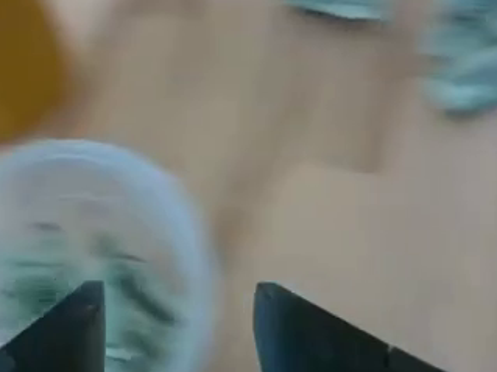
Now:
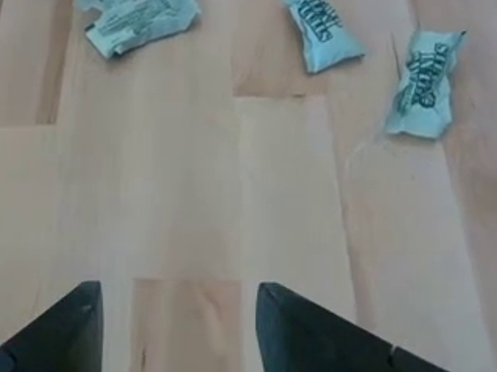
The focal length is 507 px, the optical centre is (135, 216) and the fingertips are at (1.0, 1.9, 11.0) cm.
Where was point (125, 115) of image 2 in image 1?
[473, 182]
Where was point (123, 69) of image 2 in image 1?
[475, 128]
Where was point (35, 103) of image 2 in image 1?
[359, 146]
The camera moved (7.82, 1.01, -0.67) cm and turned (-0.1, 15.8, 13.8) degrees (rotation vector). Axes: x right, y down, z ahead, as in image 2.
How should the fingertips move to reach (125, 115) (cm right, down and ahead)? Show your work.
Match in image 1: (473, 182)
Lens distortion: small
With the camera's turn undone = (473, 182) rotated by (0.1, -15.8, -13.8) degrees = (285, 131)
Shift in x = 285 − 125 = 160 px
Pixels from centre = 285 − 135 = 150 px
Depth = (focal length × move right − pixels from centre × move ahead) ÷ shift = (507 × 7.82 − 150 × (-0.67)) ÷ 160 = (3964.74 − (-100.5)) ÷ 160 = 4065.24 ÷ 160 = 25.4 cm
Right of the camera = (x − centre x) × depth ÷ focal length = (125 − 135) × 25.4 ÷ 507 = -0.5 cm
Down from the camera = (y − centre y) × depth ÷ focal length = (115 − 216) × 25.4 ÷ 507 = -5.1 cm
From the fingertips = (right, down, depth) − fingertips = (-0.5, -5.1, 25.4) − (1.0, 1.9, 11.0) = (-1.5, -7.0, 14.4) cm
Between the fingers? no
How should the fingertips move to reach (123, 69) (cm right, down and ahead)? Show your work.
Match in image 1: (475, 128)
Lens distortion: small
With the camera's turn undone = (475, 128) rotated by (0.1, -15.8, -13.8) degrees = (276, 84)
Shift in x = 276 − 123 = 153 px
Pixels from centre = 276 − 135 = 141 px
Depth = (focal length × move right − pixels from centre × move ahead) ÷ shift = (507 × 7.82 − 141 × (-0.67)) ÷ 153 = (3964.74 − (-94.47)) ÷ 153 = 4059.21 ÷ 153 = 26.5 cm
Right of the camera = (x − centre x) × depth ÷ focal length = (123 − 135) × 26.5 ÷ 507 = -0.6 cm
Down from the camera = (y − centre y) × depth ÷ focal length = (69 − 216) × 26.5 ÷ 507 = -7.7 cm
From the fingertips = (right, down, depth) − fingertips = (-0.6, -7.7, 26.5) − (1.0, 1.9, 11.0) = (-1.6, -9.6, 15.5) cm
Between the fingers? no
